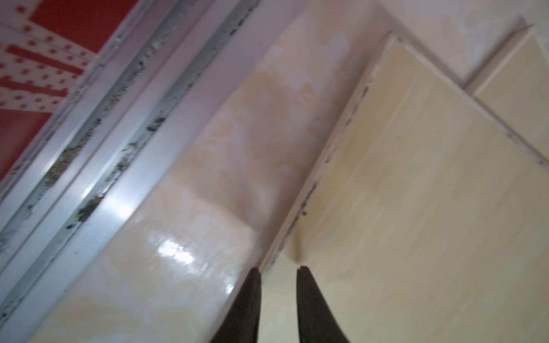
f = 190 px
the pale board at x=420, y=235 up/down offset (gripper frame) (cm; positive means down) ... -0.5
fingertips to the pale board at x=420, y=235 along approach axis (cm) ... 2.2
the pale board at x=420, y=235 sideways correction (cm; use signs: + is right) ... 8.4
